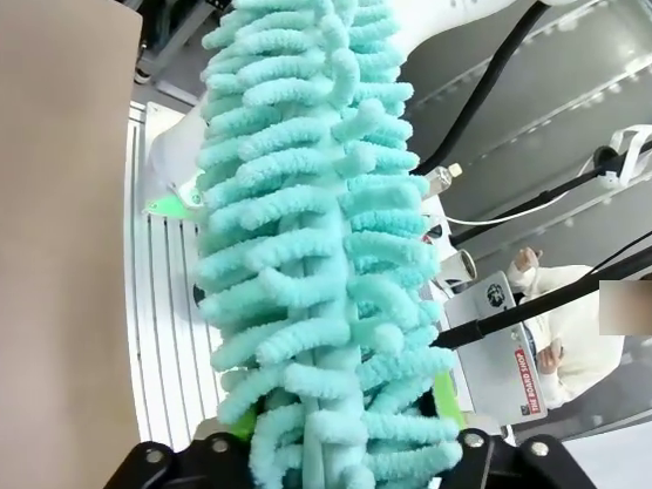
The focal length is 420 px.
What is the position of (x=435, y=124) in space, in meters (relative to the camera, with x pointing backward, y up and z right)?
(-2.294, 0.687, 0.618)

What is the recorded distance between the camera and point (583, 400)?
1.684 meters

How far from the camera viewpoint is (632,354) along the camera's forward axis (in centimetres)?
155.9

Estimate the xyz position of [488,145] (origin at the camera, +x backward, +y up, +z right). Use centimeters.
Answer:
(-207.4, 52.7, 84.6)

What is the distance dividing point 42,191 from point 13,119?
0.384 feet

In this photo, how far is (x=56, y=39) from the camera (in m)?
0.522

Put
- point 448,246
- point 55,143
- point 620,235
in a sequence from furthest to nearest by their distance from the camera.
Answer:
point 620,235
point 448,246
point 55,143

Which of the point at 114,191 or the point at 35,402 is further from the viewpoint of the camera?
the point at 114,191

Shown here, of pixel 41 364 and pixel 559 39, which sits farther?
pixel 559 39

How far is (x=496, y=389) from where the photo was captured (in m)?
0.819

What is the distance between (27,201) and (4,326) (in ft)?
0.495

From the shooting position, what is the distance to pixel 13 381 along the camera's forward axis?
29.5cm

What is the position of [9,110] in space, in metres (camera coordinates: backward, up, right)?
(-0.412, 0.178, -0.398)

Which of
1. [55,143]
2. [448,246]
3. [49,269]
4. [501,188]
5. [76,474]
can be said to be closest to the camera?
[76,474]

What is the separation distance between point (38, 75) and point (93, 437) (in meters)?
0.482

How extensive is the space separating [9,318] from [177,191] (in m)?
0.343

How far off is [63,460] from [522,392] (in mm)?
820

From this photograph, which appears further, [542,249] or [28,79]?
[542,249]

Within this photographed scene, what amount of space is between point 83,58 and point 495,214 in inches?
76.63

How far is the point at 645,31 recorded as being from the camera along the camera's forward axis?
4.865ft

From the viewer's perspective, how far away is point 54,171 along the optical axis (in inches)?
17.11

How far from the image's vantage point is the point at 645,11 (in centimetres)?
146.3

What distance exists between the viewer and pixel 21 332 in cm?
32.4
